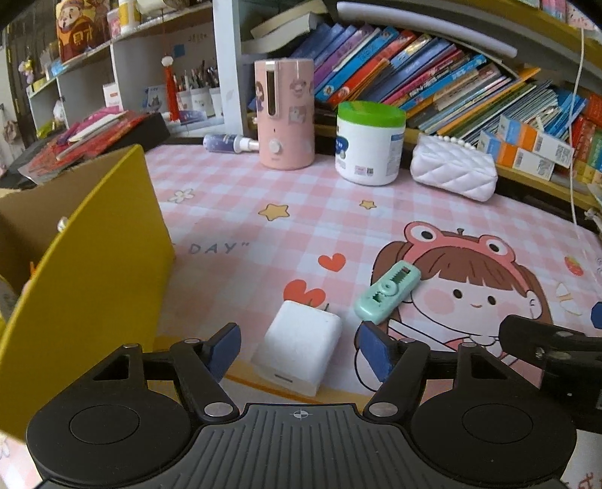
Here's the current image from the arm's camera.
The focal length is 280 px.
Would the gripper need to open less wide for the pink cylinder near (284, 113) than for the mint green correction tape?
[A] no [B] yes
=> A
A pointer held at the white quilted purse should indicate the white charger block near (299, 352). Which way in the image does it aim horizontally, right or left?
[A] left [B] right
=> A
If a depth cutoff kept only the closer of the white charger block near (299, 352) and the pink cylinder near (284, 113), would the white charger block near (299, 352) be cut out?
[A] yes [B] no
=> B
When the wrist drifts right in the image from above the mint green correction tape, is it going toward or away from the pink cylinder near (284, 113)?
[A] away from [B] toward
=> A
A point further along the ray from the white quilted purse past the pink cylinder near (284, 113) lies on which side of the pink cylinder near (284, 113), left or right?
[A] right [B] left
=> B
To describe the mint green correction tape compared to the pink cylinder near (284, 113) in real life, which word is accurate, smaller or bigger?
[A] bigger [B] smaller
=> B
